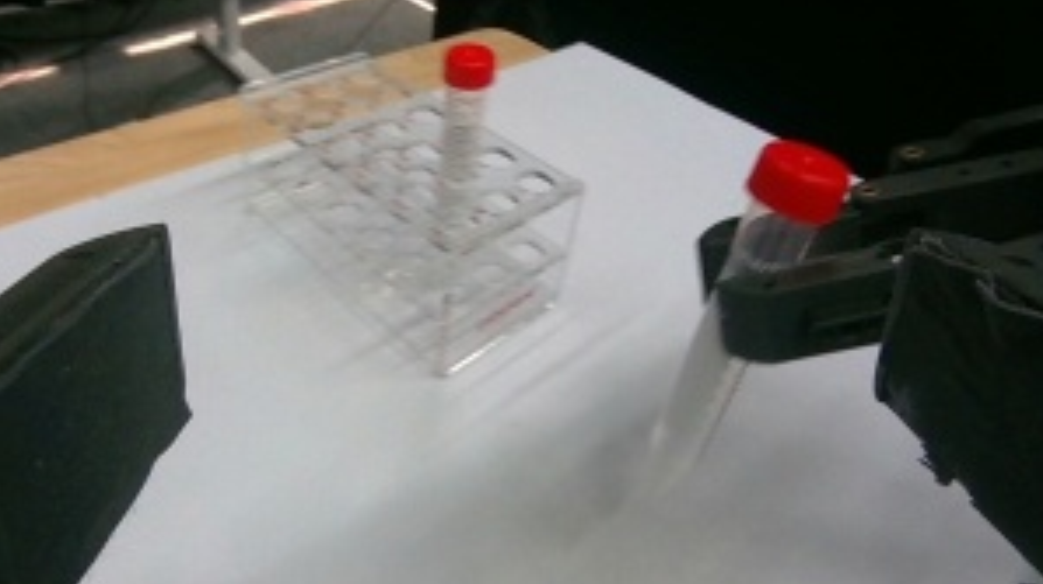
Find the distance between the red cap near (799, 176) and the camera.
(a) 12 cm
(b) 17 cm
=> (b)
What does the red cap near (799, 176) measure across?
(a) 2 cm
(b) 1 cm
=> (a)
